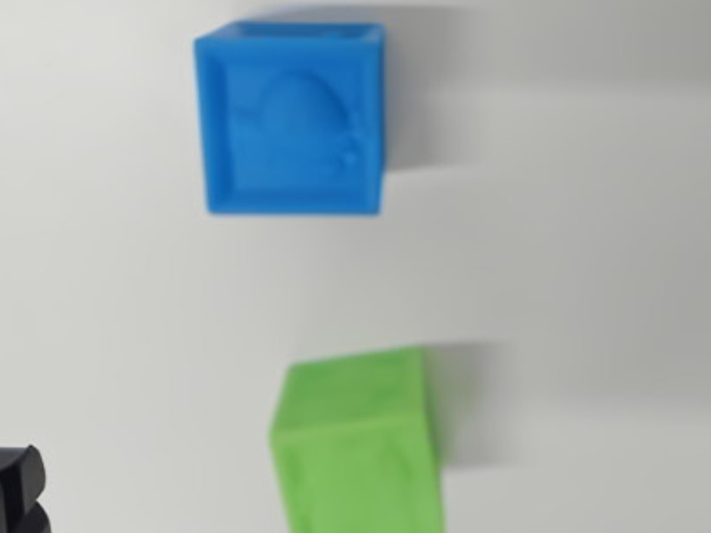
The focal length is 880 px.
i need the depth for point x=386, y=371 33.4 centimetres
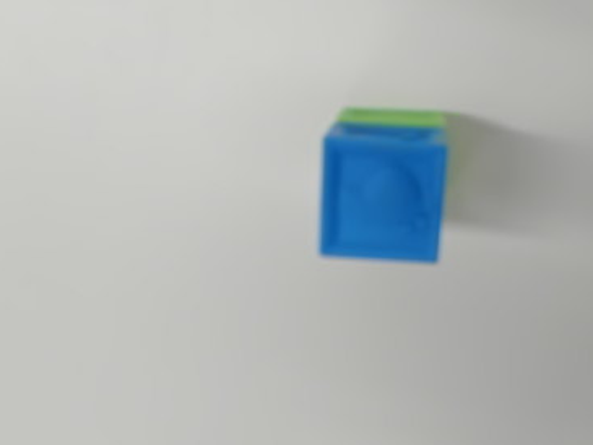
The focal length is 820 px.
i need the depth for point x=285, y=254 47.9 centimetres
